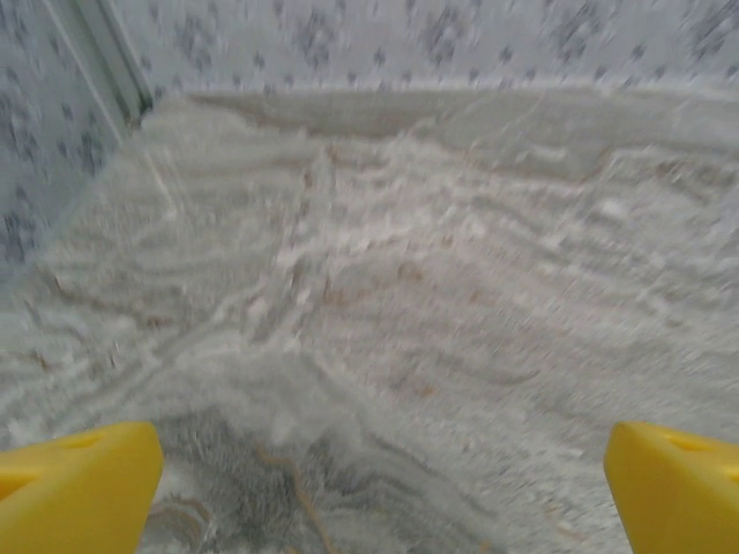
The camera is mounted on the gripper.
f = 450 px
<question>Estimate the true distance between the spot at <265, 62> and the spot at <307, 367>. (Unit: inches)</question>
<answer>approximately 13.3 in</answer>
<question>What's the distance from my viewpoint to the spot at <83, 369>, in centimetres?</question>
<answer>approximately 22.9 cm</answer>
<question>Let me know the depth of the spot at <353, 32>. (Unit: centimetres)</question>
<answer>approximately 40.7 cm</answer>
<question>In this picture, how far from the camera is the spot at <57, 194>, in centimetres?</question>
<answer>approximately 38.8 cm</answer>
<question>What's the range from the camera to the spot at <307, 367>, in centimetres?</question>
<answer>approximately 22.3 cm</answer>
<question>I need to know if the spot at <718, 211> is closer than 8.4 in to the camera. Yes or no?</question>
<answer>no</answer>
